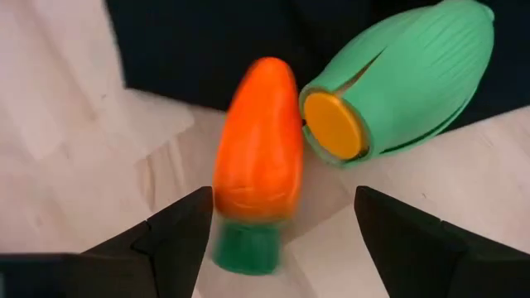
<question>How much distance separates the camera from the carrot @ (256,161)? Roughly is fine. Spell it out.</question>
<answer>Ten centimetres</answer>
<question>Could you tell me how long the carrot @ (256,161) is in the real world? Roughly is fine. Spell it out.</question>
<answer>Nine centimetres</answer>
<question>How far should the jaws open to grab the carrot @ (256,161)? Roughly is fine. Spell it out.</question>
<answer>Four centimetres</answer>
